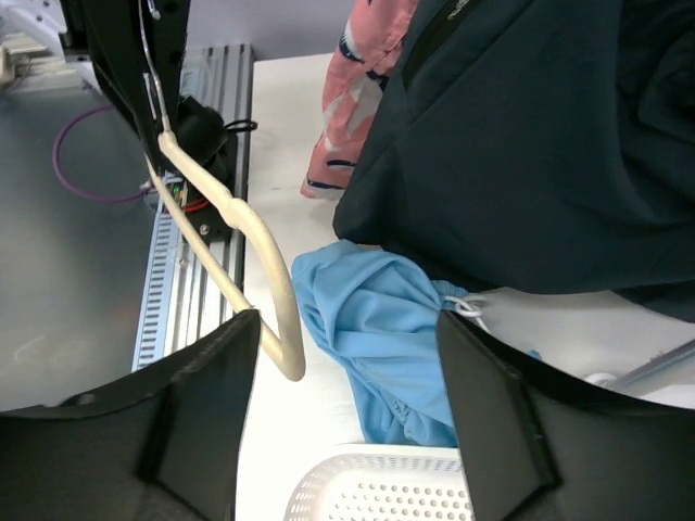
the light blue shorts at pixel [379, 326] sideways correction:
Right 1.1 in.
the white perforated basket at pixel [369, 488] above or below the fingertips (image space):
Below.
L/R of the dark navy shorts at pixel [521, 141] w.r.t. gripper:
Right.
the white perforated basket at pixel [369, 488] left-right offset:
Right 0.8 in.
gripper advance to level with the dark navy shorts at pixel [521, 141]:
7.2 in.
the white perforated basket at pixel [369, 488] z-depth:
18.0 in.
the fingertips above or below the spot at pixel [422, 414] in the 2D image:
Above.
